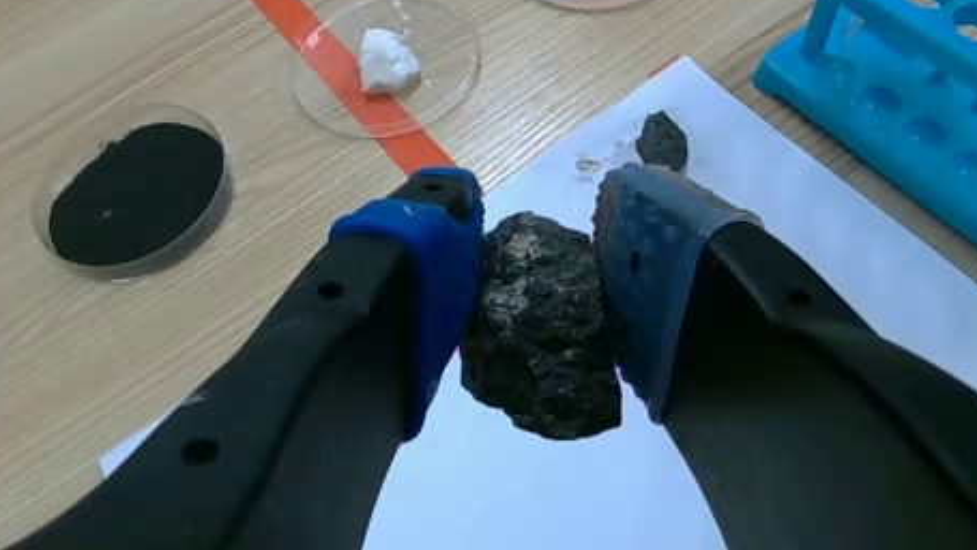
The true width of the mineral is two centimetres.
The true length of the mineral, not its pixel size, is four centimetres.
